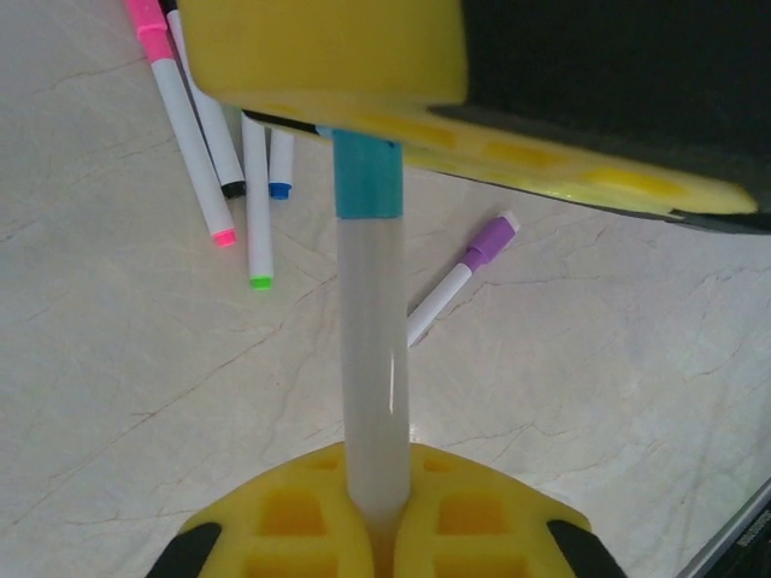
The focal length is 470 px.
- To move the pink cap seen at (153, 42) farther from the middle of the picture, which way would it have to go, right or left?
- left
- Is it false or true that the pink cap seen at (153, 42) lies on the side of the purple cap seen at (499, 231) opposite the right?
- true
- To crop the pink cap seen at (153, 42) out of the photo while keeping the purple cap seen at (499, 231), which edge should you trim from: bottom or top?
- top
